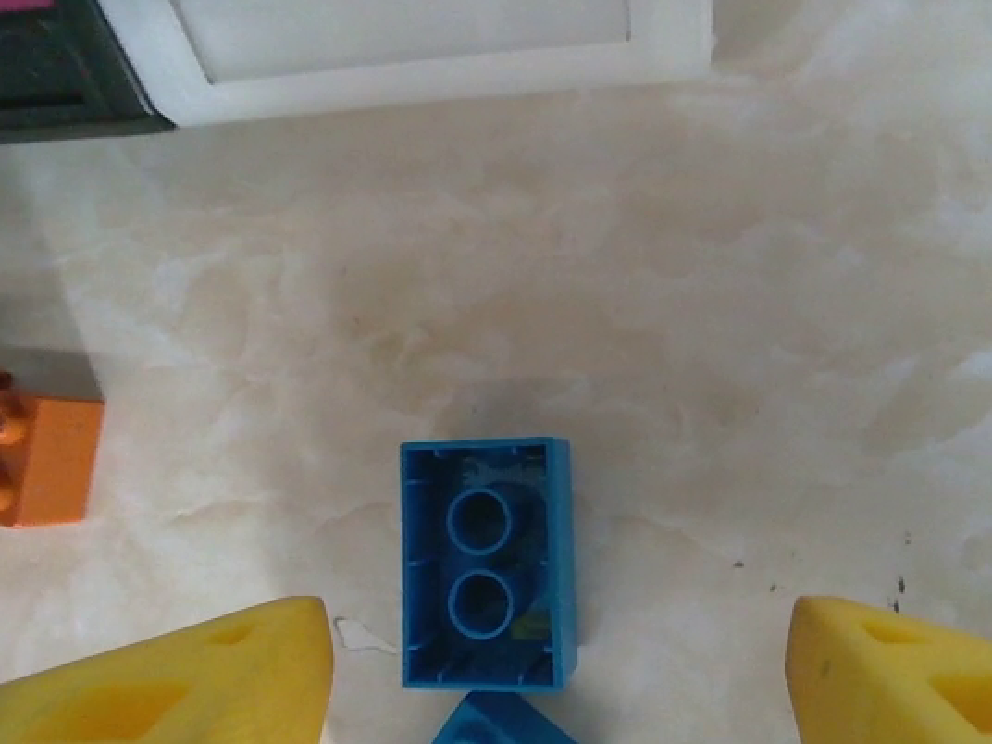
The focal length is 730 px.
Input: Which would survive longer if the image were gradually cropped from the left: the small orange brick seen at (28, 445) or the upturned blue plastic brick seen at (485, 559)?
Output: the upturned blue plastic brick
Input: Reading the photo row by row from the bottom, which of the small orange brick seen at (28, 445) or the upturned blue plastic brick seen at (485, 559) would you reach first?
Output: the upturned blue plastic brick
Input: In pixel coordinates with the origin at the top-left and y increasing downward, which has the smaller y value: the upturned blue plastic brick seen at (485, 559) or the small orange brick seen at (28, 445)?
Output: the small orange brick
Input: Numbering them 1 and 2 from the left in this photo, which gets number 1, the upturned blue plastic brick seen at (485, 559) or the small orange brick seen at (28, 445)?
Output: the small orange brick
